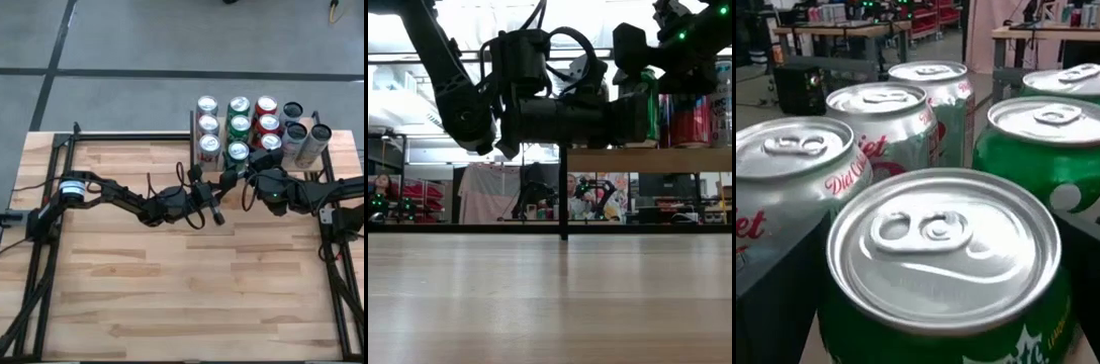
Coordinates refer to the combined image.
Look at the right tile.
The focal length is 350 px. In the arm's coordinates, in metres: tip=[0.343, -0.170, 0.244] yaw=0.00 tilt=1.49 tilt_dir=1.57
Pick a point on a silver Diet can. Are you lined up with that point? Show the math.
Silver Diet can: at (777, 187)
Spot straight below the gripper: (948, 227)
Offset right in the image ≈ -0.053 m
Offset up in the image ≈ 0.008 m
Image right, in the arm's axes = (cos(yaw), sin(yaw)) = (cos(0.00), sin(0.00)) = (1.000, 0.000)
Image up, in the arm's axes = (-sin(yaw), cos(yaw)) = (0.000, 1.000)
Move = offset right * image right + offset up * image up = -0.053 * (1.000, 0.000) + 0.008 * (0.000, 1.000) = (-0.053, 0.008) m
New position = tip + move = (0.343, -0.170) + (-0.053, 0.008) = (0.290, -0.162) m
Distance to move = sqrt((-0.053)^2 + 0.008^2) = 0.054 m
Lined up (within 0.02 m)? 0.054 >= 0.02, so no
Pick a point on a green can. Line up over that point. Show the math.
Green can: at (942, 259)
Spot straight below the gripper: (948, 227)
Offset right in the image ≈ -0.003 m
Offset up in the image ≈ -0.028 m
Image right, in the arm's axes = (cos(yaw), sin(yaw)) = (cos(0.00), sin(0.00)) = (1.000, 0.000)
Image up, in the arm's axes = (-sin(yaw), cos(yaw)) = (0.000, 1.000)
Move = offset right * image right + offset up * image up = -0.003 * (1.000, 0.000) + (-0.028) * (0.000, 1.000) = (-0.003, -0.028) m
New position = tip + move = (0.343, -0.170) + (-0.003, -0.028) = (0.340, -0.198) m
Distance to move = sqrt((-0.003)^2 + (-0.028)^2) = 0.028 m
Lined up before moving (within 0.02 m)? 0.028 >= 0.02, so no
